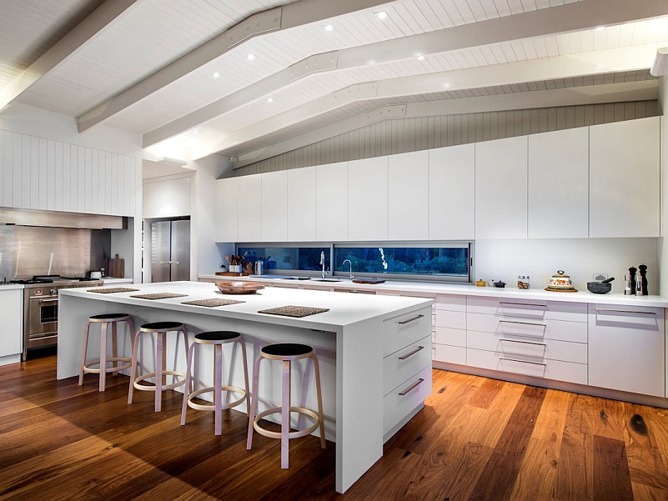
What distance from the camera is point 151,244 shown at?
276 inches

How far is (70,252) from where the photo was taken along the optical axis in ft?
17.8

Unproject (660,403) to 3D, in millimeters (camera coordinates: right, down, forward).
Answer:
(2516, 1175, 3291)

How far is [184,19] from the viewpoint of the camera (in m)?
3.07

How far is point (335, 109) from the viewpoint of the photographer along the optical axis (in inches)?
210

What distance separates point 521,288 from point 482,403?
56.7 inches

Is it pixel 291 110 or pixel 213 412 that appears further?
pixel 291 110

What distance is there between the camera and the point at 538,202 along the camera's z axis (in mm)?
3984

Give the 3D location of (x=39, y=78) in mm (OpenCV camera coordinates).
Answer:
(-2563, -1496, 3559)

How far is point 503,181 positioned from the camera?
4.18 metres

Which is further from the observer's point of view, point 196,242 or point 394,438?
point 196,242

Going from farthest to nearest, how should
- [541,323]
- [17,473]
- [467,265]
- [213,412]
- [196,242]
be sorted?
1. [196,242]
2. [467,265]
3. [541,323]
4. [213,412]
5. [17,473]

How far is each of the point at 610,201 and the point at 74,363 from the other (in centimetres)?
505

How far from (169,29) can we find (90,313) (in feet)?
8.88

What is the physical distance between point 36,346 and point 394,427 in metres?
4.10

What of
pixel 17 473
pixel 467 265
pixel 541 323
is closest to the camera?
pixel 17 473

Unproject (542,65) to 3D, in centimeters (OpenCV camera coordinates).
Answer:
(177, -158, 361)

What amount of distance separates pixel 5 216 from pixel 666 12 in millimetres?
6085

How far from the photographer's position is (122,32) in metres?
3.16

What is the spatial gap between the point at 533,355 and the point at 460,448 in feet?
5.18

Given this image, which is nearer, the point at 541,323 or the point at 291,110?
the point at 541,323

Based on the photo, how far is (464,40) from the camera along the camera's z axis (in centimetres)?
316

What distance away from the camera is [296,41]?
11.4ft
